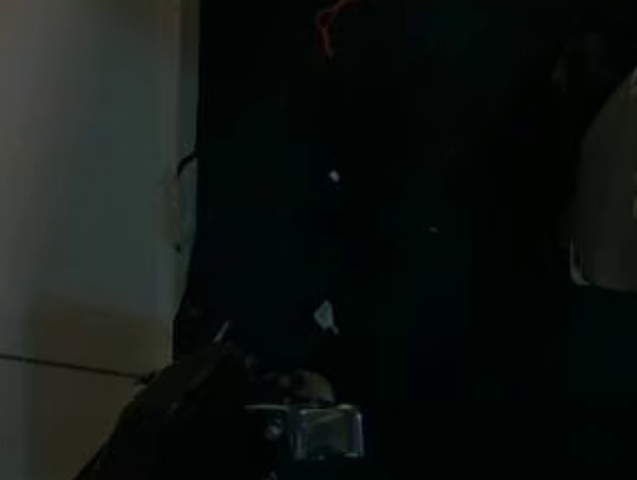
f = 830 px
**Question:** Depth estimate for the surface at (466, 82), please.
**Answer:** 24.3 inches

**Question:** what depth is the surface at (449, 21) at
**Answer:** 24.2 inches

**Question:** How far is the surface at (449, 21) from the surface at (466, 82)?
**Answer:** 1.8 inches

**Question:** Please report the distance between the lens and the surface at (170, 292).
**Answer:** 27.6 inches

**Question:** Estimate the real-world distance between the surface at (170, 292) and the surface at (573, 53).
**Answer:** 14.6 inches

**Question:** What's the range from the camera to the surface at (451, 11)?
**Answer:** 24.1 inches

